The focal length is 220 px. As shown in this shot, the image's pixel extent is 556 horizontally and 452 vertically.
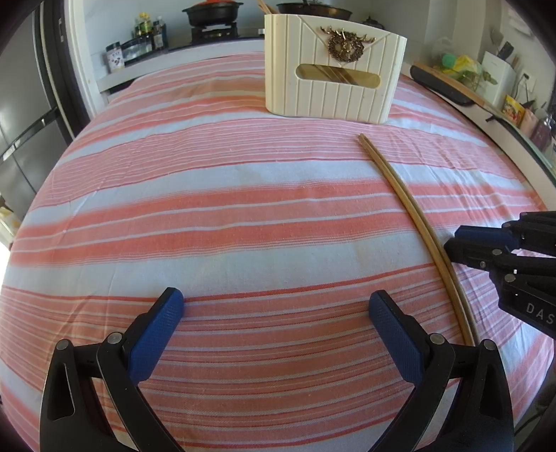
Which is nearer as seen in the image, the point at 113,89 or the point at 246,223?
the point at 246,223

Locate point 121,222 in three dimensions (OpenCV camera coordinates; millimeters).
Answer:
(-118, -3, 134)

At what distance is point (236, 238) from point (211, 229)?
0.02 meters

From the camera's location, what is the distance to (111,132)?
0.23 metres

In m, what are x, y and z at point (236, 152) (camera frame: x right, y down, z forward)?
(-0.036, -0.064, 0.182)

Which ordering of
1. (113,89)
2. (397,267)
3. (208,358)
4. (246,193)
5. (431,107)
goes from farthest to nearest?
(113,89) > (431,107) > (246,193) > (397,267) > (208,358)

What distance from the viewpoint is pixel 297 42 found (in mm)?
160

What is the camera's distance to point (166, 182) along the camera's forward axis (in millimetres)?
160

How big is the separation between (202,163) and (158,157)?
0.05m

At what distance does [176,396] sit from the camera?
0.239ft

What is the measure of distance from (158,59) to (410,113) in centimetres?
68.1

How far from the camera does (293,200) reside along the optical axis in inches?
5.92

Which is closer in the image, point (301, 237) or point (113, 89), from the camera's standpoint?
point (301, 237)

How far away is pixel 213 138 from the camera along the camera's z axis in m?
0.20

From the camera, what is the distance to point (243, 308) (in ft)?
0.35

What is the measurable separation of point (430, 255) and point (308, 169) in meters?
0.11

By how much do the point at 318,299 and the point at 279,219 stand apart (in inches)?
2.20

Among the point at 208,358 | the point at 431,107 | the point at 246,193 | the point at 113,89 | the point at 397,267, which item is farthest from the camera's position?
the point at 113,89

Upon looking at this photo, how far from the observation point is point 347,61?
17.2 centimetres

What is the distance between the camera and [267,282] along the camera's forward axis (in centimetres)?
11.4

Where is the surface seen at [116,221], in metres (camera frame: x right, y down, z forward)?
(-0.124, -0.004, 0.135)

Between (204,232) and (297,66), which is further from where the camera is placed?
(297,66)
